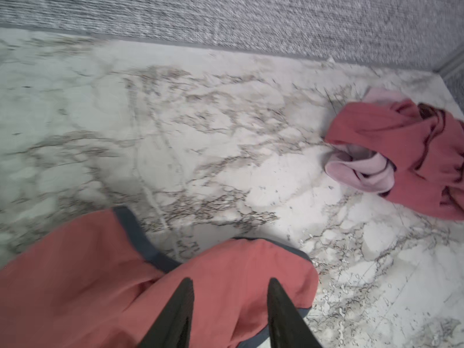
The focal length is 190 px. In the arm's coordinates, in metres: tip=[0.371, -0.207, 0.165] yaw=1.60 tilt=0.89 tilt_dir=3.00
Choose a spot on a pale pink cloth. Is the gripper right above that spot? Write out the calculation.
Pale pink cloth: at (356, 167)
Where the gripper would land: (203, 279)
Gap right in the picture ≈ 0.234 m
Gap up in the picture ≈ 0.144 m
Picture right, in the arm's axes = (cos(yaw), sin(yaw)) = (cos(1.60), sin(1.60)) = (-0.029, 1.000)
Picture up, in the arm's axes = (-sin(yaw), cos(yaw)) = (-1.000, -0.029)
Move = gap right × picture right + gap up × picture up = 0.234 × (-0.029, 1.000) + 0.144 × (-1.000, -0.029) = (-0.151, 0.230) m
New position = tip + move = (0.371, -0.207) + (-0.151, 0.230) = (0.220, 0.023) m
Distance to move = √((-0.151)² + 0.230²) = 0.275 m
Lined up (within 0.02 m)? 0.275 ≥ 0.02, so no
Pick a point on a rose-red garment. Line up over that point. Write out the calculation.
Rose-red garment: at (426, 141)
Where the gripper would land: (203, 279)
Gap right in the picture ≈ 0.324 m
Gap up in the picture ≈ 0.172 m
Picture right, in the arm's axes = (cos(yaw), sin(yaw)) = (cos(1.60), sin(1.60)) = (-0.029, 1.000)
Picture up, in the arm's axes = (-sin(yaw), cos(yaw)) = (-1.000, -0.029)
Move = gap right × picture right + gap up × picture up = 0.324 × (-0.029, 1.000) + 0.172 × (-1.000, -0.029) = (-0.181, 0.319) m
New position = tip + move = (0.371, -0.207) + (-0.181, 0.319) = (0.190, 0.112) m
Distance to move = √((-0.181)² + 0.319²) = 0.367 m
Lined up already (within 0.02 m)? 0.367 ≥ 0.02, so no
